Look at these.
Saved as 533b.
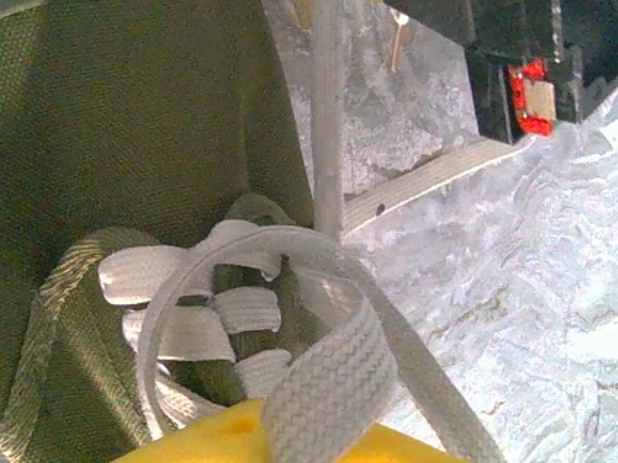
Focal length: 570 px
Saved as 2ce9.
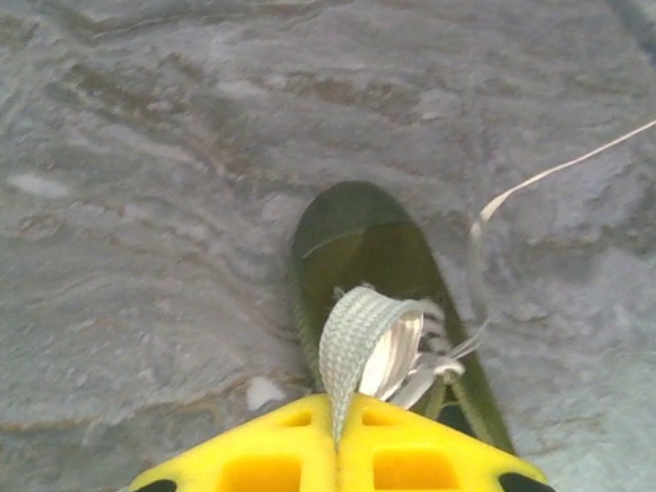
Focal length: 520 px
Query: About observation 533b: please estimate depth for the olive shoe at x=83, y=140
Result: Maybe 12 cm.
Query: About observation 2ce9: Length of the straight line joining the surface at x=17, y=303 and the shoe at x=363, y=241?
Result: That's roughly 19 cm.
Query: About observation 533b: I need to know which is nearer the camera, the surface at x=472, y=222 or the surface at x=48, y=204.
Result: Looks like the surface at x=48, y=204.
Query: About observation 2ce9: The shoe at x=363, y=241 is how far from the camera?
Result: Somewhere near 32 cm.
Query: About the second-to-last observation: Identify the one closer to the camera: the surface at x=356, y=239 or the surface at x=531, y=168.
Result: The surface at x=356, y=239 is closer.
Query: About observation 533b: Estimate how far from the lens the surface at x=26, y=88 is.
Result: Roughly 12 cm.
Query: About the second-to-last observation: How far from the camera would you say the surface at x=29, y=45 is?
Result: That's 12 cm.
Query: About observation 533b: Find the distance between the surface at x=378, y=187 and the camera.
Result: The surface at x=378, y=187 sits about 23 cm away.
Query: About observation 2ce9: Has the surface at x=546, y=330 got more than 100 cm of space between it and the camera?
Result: No
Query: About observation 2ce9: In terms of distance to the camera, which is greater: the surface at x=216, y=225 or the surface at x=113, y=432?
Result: The farther one is the surface at x=216, y=225.
